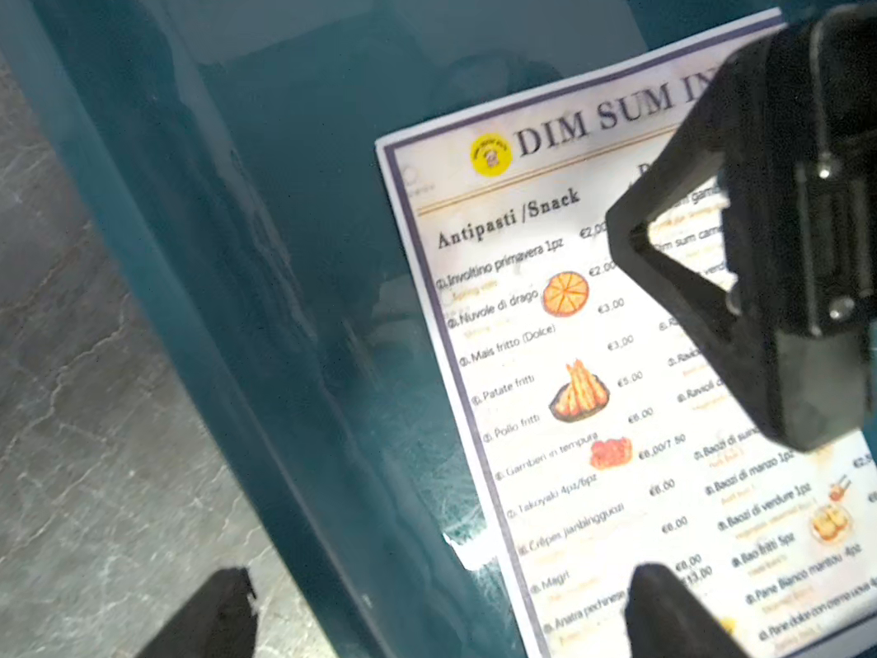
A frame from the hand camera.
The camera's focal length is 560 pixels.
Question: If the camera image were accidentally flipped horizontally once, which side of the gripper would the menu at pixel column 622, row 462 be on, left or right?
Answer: left

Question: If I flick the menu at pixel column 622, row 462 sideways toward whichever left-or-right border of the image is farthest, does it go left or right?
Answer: left

